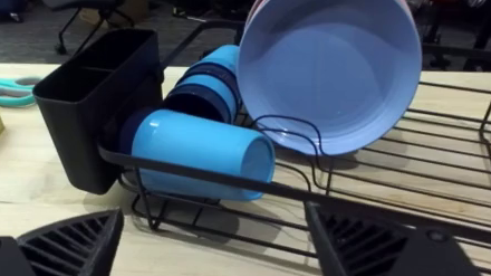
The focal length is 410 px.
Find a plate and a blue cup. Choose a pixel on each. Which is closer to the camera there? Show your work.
Plate: pixel (329, 68), depth ≈ 41.7 cm
Blue cup: pixel (183, 140), depth ≈ 32.0 cm
Depths: 32.0 < 41.7
Answer: blue cup
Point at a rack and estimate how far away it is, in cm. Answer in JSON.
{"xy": [403, 163], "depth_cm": 45.3}
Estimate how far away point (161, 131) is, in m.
0.33
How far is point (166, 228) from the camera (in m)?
0.38
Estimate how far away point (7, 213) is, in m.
0.40
